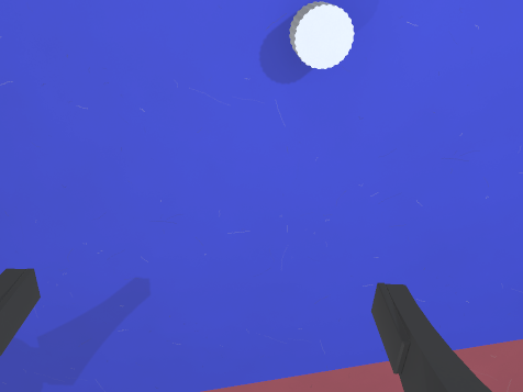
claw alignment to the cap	Right 0.042 meters / up 0.056 meters.
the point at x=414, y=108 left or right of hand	Right.
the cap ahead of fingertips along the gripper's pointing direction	0.116 meters.
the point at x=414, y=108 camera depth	0.240 meters.
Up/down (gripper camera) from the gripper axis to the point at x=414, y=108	Up.
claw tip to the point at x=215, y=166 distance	0.140 meters.
